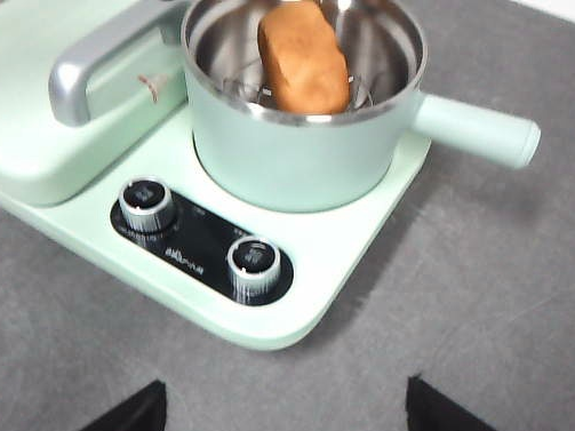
> If I want the jaws centered on the potato @ x=303, y=56 vertically in the wrist view, how far up or down do I go? Answer in a sentence.
According to the wrist camera, the potato @ x=303, y=56 sits relative to the claw's center line at 81 millimetres up.
> Which side of the fingers is the potato @ x=303, y=56 on, and how far over? Answer in a sentence.
The off-center distance of the potato @ x=303, y=56 from the gripper centerline is 11 millimetres right.
> how far do I still have to push forward to be even with the potato @ x=303, y=56
Answer in a sentence.
Looking down the gripper's axis, the fingertips are behind the potato @ x=303, y=56 by 249 millimetres.
